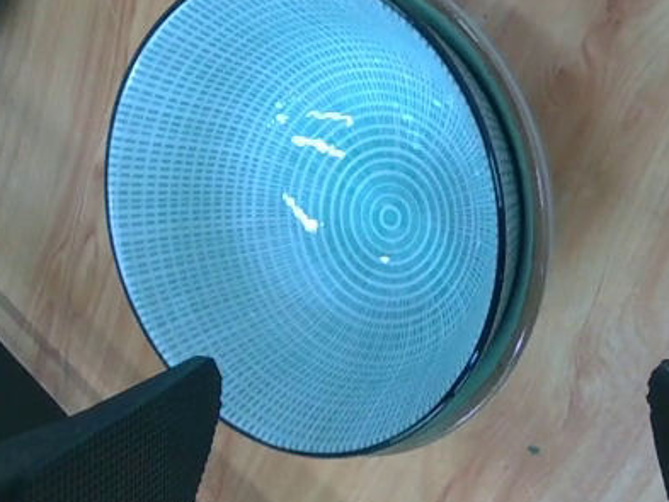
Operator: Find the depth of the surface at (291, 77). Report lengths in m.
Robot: 0.194 metres
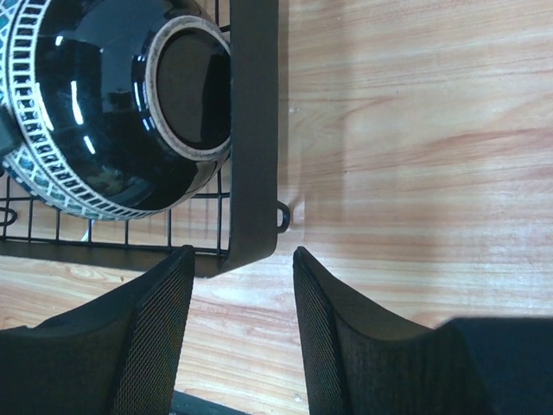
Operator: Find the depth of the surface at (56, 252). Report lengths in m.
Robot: 0.274 metres
